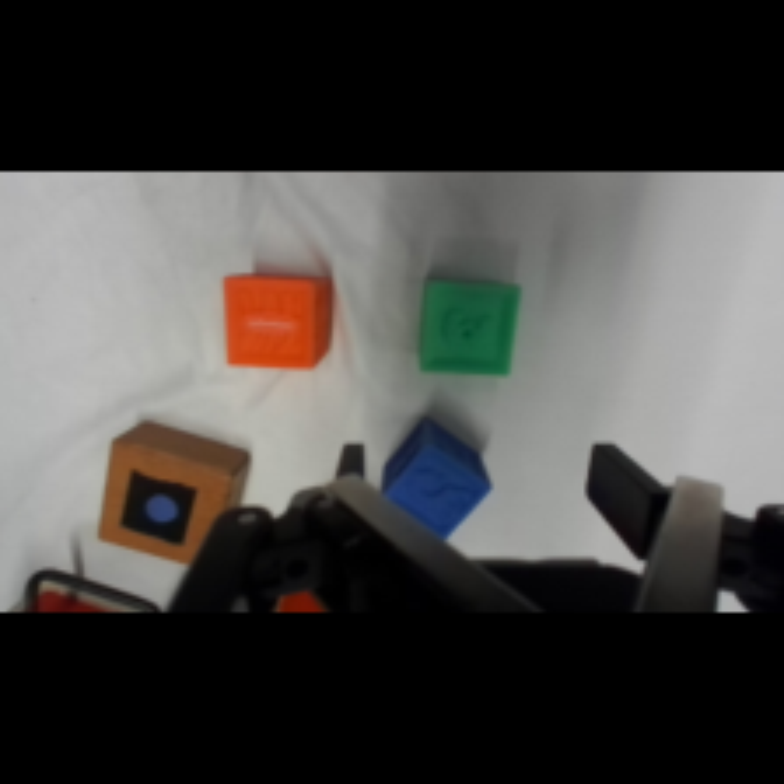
[request] Suppose this picture is shown in a mirrored, selfie-style preview. Does the green block at column 467, row 327 appear on the right or left side of the red block at column 278, row 320? Answer in JSON.
[reply] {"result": "left"}
[request] If a pointer moved straight across the picture from left to right, would it pass the red block at column 278, row 320 before the green block at column 467, row 327? Answer in JSON.
[reply] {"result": "yes"}
